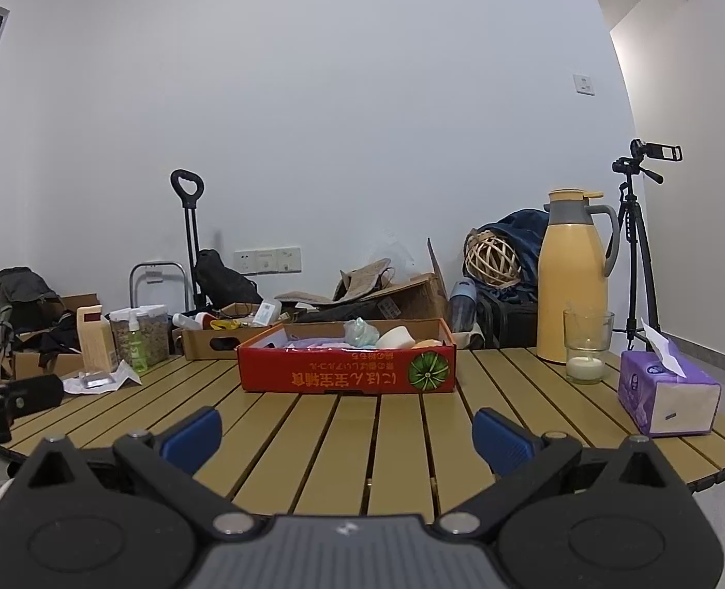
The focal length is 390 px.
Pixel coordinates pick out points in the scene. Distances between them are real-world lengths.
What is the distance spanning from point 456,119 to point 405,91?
0.211m

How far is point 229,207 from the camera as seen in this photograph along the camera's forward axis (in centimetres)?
137.0

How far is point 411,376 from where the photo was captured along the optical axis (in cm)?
53.2

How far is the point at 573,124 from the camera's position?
1226 mm

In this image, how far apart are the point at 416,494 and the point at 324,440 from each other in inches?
5.79

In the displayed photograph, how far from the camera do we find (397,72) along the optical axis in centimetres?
127.0

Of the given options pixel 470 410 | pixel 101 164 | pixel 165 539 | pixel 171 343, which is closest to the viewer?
pixel 165 539

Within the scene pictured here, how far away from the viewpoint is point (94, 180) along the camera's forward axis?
1.392m

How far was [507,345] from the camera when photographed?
2.523 feet

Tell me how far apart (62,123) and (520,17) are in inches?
86.30

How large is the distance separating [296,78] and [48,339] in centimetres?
125.7

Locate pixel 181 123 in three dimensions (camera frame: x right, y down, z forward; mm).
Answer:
(-732, -714, 1348)

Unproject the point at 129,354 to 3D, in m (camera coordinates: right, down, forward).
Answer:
(-0.493, 0.120, 0.703)

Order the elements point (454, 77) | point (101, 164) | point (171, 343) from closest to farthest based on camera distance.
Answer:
1. point (171, 343)
2. point (454, 77)
3. point (101, 164)

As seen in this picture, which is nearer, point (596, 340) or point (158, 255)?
point (596, 340)

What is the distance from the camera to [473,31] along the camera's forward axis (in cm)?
122.2

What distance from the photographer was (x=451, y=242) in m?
1.313

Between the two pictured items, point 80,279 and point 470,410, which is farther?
point 80,279

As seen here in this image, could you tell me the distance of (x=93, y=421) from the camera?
1.445 feet

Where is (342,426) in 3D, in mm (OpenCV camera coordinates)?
(-24, 159, 448)

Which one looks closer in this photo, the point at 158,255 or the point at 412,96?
the point at 412,96

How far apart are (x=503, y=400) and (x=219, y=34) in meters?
1.702

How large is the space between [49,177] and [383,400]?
6.507ft
